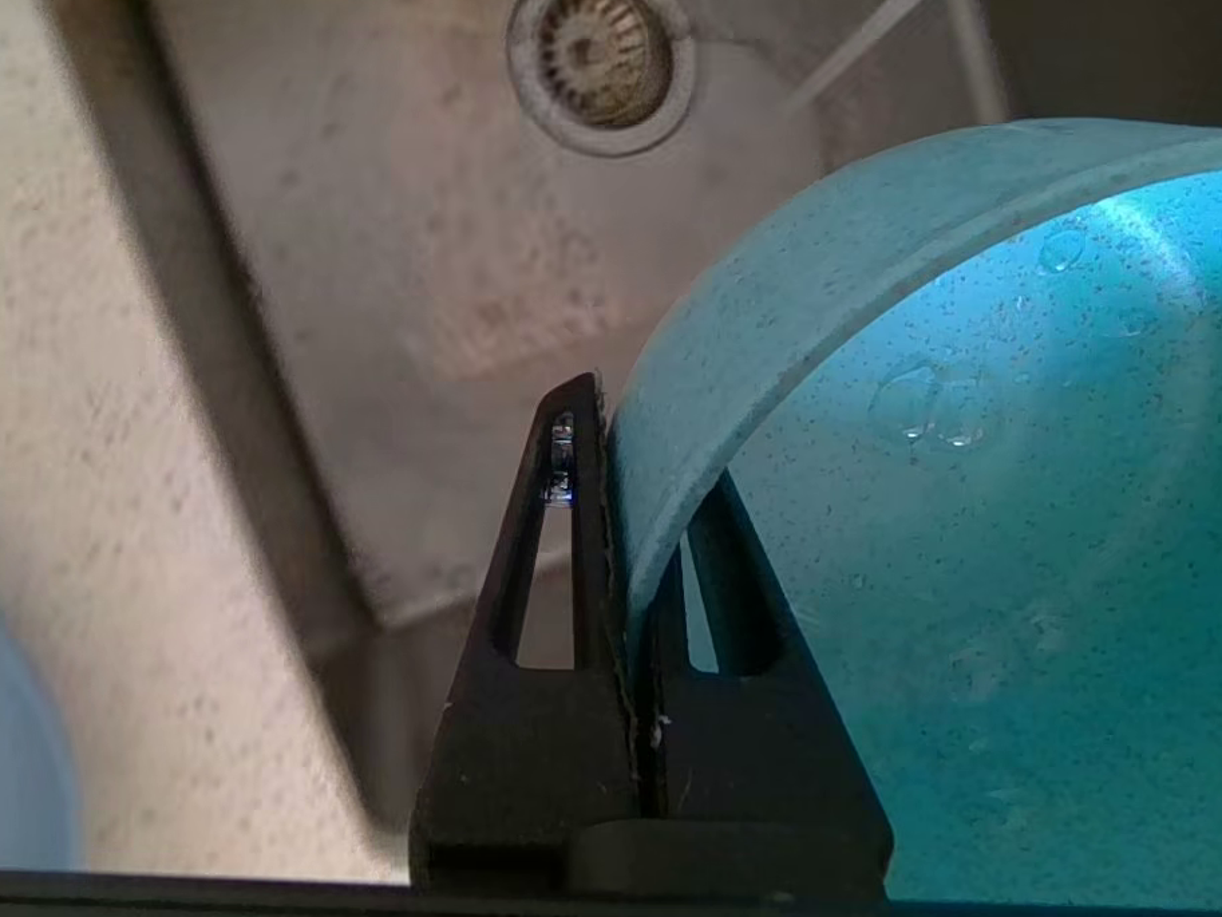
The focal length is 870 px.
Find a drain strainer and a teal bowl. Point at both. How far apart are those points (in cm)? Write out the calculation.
Drain strainer: pixel (600, 31), depth ≈ 50.4 cm
Teal bowl: pixel (1016, 363), depth ≈ 15.5 cm
Offset in the image plane ≈ 23.0 cm
Depth offset = 50.4 − 15.5 = 34.9 cm
Total distance = √(offset in the image plane² + depth offset²) = √(23.0² + 34.9²) = 41.8 cm
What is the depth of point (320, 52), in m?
0.472
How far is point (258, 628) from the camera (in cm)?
27.7
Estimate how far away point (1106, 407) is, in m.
0.157
